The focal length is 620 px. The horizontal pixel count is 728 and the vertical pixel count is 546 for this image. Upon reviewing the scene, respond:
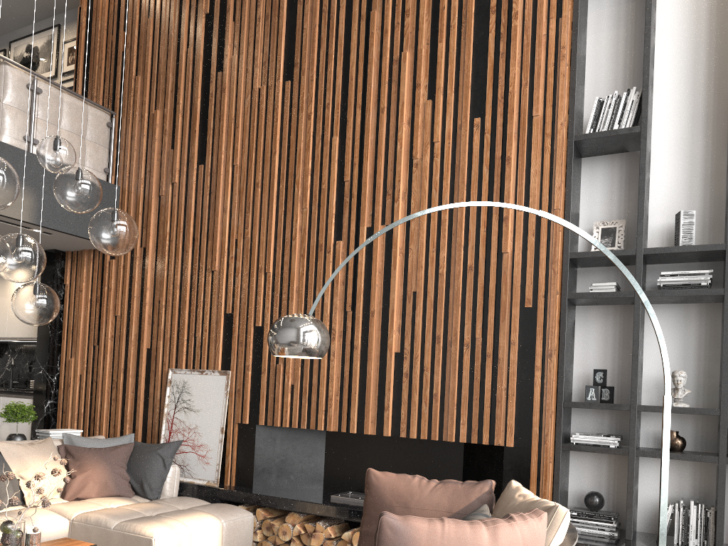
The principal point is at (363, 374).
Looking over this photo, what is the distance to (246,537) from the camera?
477cm

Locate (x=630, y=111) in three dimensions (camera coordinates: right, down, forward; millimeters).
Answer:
(1795, -1764, 4184)

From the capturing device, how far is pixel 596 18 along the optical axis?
4.59 m

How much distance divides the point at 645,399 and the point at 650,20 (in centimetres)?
251

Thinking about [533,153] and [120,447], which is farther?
[120,447]

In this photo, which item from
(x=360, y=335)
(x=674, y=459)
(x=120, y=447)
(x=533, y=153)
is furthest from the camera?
(x=120, y=447)

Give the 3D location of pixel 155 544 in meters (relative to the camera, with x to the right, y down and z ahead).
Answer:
(-1.34, 1.09, 3.98)

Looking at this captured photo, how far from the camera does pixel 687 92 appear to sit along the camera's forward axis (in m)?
4.28

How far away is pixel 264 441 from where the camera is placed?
17.5 ft

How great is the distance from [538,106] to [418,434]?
2427 millimetres

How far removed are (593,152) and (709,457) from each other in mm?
2257

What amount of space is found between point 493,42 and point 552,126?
799mm

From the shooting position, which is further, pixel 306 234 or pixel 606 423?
pixel 306 234

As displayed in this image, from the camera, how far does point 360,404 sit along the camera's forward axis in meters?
4.82

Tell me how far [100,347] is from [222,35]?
317 cm

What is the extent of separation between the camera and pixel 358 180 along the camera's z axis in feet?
16.1

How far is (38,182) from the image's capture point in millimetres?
5436

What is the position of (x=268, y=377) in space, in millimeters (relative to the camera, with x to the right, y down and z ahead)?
(-807, 30, 5254)

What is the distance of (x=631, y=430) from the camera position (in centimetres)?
404

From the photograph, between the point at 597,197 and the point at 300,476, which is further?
the point at 300,476

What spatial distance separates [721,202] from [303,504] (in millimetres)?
3635

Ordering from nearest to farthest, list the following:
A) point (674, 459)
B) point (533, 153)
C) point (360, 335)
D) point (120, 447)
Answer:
point (674, 459)
point (533, 153)
point (360, 335)
point (120, 447)

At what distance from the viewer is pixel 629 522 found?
4019 millimetres
